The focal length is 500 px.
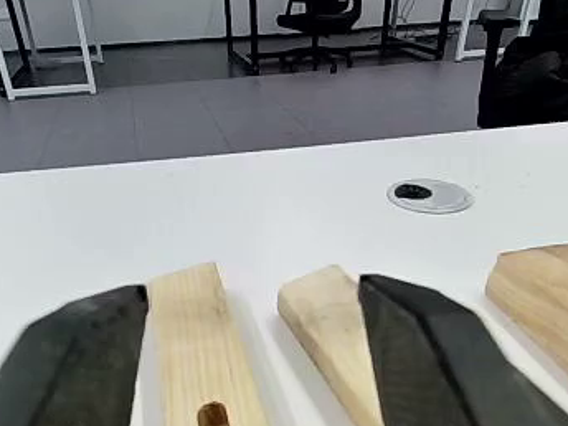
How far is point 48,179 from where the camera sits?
43.4 centimetres

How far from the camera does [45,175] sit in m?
0.44

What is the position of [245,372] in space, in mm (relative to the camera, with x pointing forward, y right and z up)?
(204, -16, -67)

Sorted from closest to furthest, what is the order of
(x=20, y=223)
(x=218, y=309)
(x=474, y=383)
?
(x=474, y=383) < (x=218, y=309) < (x=20, y=223)

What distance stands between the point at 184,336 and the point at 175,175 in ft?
0.81

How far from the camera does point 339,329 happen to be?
0.24 metres

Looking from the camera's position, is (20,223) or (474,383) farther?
(20,223)

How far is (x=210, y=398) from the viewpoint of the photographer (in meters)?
0.19

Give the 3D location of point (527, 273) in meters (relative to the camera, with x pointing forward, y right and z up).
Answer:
(0.277, 0.124, -0.032)

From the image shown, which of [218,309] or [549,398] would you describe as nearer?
[549,398]

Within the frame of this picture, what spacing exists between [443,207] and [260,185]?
0.480ft

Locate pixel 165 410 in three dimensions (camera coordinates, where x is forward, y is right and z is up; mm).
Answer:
(185, -46, -78)

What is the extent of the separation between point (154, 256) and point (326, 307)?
0.14 metres

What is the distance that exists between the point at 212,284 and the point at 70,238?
0.493 feet

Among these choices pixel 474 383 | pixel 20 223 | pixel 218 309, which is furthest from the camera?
pixel 20 223

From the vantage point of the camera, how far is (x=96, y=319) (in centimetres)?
7.4

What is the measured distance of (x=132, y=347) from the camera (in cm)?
8.9

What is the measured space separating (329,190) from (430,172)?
9.7cm

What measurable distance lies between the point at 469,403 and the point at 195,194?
0.37 m

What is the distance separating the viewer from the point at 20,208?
1.282 feet

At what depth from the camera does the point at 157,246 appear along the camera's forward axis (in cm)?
34.7

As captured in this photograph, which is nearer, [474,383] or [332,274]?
[474,383]

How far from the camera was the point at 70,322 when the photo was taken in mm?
69
